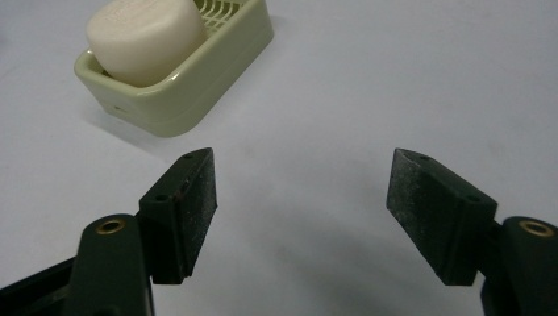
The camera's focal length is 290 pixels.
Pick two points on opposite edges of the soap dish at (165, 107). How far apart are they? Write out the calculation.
Real span ≈ 12.7 cm
Edges: (102, 106), (271, 28)
Apparent span = √((271 - 102)² + (106 - 28)²) = 186 px
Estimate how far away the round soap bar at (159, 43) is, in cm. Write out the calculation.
Real span ≈ 6.1 cm
Edges: (90, 43), (202, 43)
Apparent span = 202 - 90 = 112 px
Distance = focal length · real span / apparent span = 290 · 6.1 / 112 = 15.8 cm
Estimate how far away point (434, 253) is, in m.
0.078
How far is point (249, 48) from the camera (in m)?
0.194
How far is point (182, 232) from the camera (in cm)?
7.2
